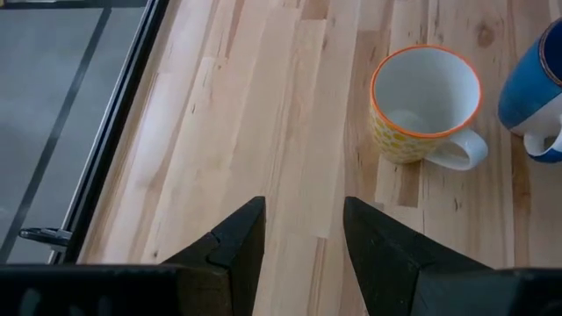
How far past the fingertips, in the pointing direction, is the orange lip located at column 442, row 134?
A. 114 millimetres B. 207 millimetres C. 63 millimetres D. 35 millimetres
A. 114 millimetres

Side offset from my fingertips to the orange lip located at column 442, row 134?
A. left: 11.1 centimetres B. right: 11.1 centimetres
B. right: 11.1 centimetres

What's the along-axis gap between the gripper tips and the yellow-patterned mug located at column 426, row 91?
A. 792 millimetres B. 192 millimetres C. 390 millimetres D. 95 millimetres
B. 192 millimetres

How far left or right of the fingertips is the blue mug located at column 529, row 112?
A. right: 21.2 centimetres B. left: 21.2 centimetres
A. right: 21.2 centimetres

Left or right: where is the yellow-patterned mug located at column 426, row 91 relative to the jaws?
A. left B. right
B. right

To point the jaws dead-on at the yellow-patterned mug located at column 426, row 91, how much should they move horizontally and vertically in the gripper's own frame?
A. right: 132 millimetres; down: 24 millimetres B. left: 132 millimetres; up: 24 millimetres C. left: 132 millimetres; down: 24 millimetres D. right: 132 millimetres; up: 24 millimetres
D. right: 132 millimetres; up: 24 millimetres

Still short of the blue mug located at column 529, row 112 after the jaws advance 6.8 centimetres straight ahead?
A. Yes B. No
A. Yes

